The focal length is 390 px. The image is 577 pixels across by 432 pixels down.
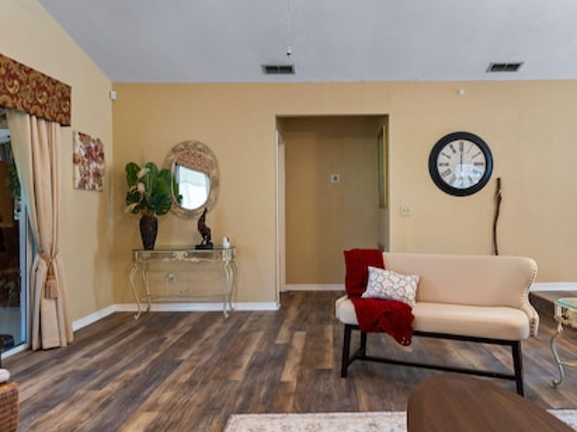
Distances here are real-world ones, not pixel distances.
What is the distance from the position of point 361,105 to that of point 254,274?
236cm

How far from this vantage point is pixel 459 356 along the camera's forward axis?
2.96 metres

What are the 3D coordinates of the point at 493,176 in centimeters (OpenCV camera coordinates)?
(245, -47, 442)

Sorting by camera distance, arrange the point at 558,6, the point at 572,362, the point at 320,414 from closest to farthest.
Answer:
1. the point at 320,414
2. the point at 572,362
3. the point at 558,6

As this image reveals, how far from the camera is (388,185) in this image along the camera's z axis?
182 inches

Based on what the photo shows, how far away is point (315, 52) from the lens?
4.09 m

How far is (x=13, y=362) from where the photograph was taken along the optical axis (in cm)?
325

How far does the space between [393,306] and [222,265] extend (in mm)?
2629

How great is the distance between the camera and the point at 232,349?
132 inches

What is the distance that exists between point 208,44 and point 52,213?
2183mm

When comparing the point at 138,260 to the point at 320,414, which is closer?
the point at 320,414

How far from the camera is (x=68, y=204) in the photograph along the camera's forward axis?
4.09m

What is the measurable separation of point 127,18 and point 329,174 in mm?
3147

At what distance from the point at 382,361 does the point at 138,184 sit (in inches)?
126

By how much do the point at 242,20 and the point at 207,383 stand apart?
314 cm

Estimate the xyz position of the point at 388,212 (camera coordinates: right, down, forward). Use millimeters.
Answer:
(1225, -41, 4629)

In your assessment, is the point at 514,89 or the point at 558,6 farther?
the point at 514,89

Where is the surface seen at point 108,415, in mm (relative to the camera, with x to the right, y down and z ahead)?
(-998, 1131, 2308)

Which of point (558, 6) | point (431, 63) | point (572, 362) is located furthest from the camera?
point (431, 63)

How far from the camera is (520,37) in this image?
12.1 ft

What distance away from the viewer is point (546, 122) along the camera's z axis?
434 cm

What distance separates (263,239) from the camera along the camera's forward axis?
4.70 metres

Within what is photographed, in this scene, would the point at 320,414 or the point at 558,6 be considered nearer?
the point at 320,414
